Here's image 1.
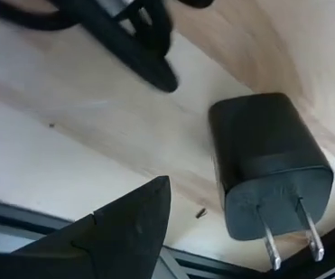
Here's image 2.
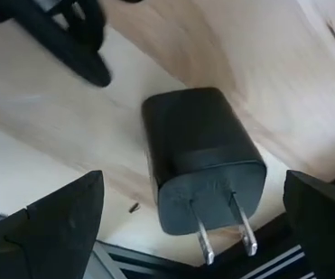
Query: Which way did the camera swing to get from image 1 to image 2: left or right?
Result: right
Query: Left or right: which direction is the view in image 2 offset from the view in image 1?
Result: right
